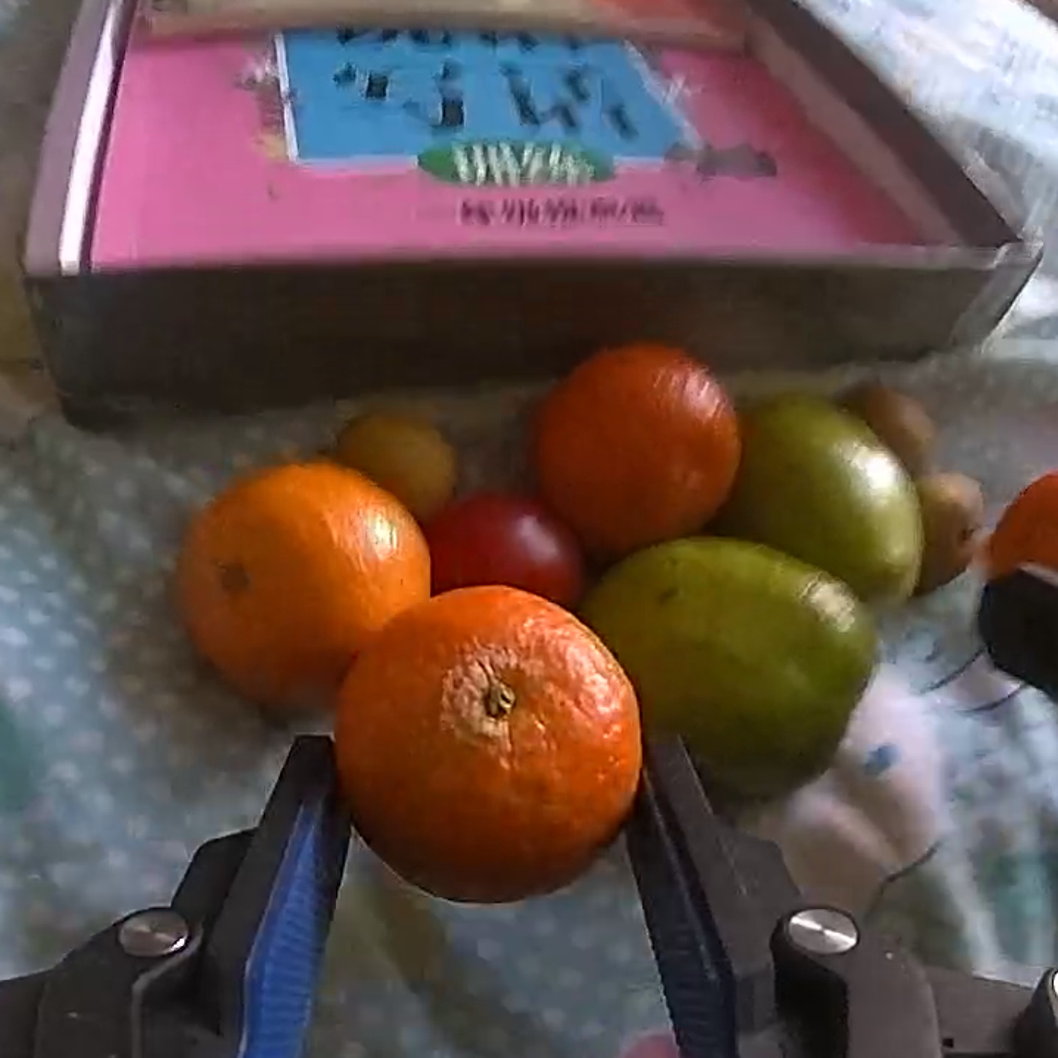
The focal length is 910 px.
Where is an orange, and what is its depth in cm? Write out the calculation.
Position in the image: (488, 721)
Endpoints: (378, 636), (597, 855)
Size in pixels = sqrt((597 - 378)**2 + (855 - 636)**2) = 310 px
Physical size ~ 3.8 cm
Distance = focal length * physical size / size in pixels = 910 * 3.8 / 310 = 11.2 cm
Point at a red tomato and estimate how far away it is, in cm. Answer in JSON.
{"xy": [488, 535], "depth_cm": 15.5}
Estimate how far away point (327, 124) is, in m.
0.221
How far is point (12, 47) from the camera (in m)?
0.230
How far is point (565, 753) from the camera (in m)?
0.102
